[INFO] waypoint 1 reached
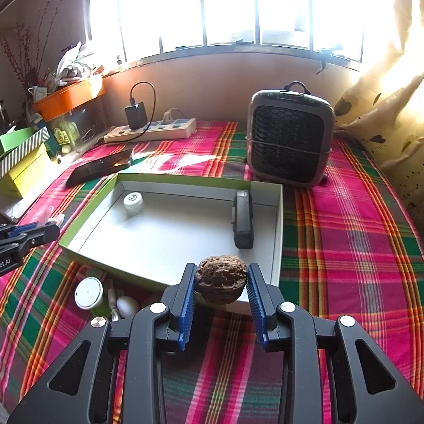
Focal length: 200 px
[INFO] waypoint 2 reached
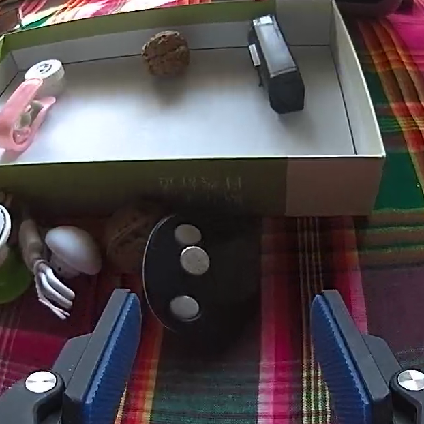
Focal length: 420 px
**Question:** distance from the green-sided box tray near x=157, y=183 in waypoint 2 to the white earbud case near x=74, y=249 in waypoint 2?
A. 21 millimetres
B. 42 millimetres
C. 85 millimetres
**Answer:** B.

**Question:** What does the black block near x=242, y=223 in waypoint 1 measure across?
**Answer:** 21 millimetres.

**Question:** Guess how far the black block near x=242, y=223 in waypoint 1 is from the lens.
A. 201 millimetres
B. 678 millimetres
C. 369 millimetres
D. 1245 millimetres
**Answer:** A.

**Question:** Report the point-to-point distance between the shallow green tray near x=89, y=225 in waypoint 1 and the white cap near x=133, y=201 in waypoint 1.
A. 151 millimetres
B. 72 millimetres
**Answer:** B.

